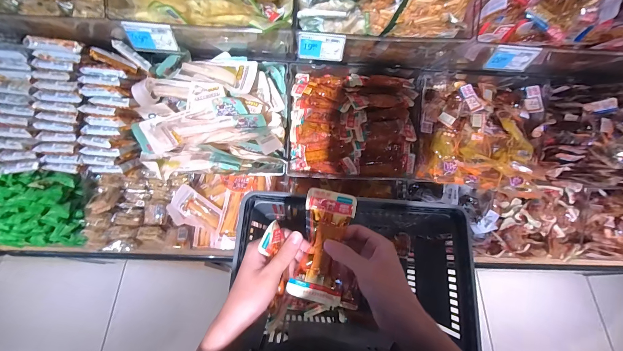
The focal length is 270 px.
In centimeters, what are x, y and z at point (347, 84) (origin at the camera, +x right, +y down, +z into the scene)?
(8.2, -20.6, 61.0)

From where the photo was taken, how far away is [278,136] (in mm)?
600

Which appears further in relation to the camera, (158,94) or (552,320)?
(552,320)

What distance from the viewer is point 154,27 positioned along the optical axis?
1.427ft

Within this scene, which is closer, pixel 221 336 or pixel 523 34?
pixel 221 336

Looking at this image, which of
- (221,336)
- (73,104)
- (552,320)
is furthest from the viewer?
(552,320)

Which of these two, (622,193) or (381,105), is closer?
(381,105)

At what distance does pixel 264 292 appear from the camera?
0.329m

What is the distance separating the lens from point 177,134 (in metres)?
0.570

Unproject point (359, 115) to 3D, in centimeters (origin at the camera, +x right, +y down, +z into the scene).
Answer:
(11.0, -13.7, 61.0)

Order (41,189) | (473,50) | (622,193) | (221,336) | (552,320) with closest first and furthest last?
(221,336) < (473,50) < (41,189) < (622,193) < (552,320)

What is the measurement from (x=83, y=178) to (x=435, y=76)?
3.203 ft

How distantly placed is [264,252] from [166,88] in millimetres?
430

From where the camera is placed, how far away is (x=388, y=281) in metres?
0.320

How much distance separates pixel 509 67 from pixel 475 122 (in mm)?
143

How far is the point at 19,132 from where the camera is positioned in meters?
0.544

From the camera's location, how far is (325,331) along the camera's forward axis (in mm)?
647

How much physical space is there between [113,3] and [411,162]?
25.54 inches

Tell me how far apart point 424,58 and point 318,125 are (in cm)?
28.5

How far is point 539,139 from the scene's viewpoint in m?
0.643

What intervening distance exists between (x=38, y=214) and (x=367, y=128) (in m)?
0.876

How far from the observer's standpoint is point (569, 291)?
141.3 centimetres

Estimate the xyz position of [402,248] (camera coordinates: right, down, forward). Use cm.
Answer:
(25.6, 20.4, 75.4)
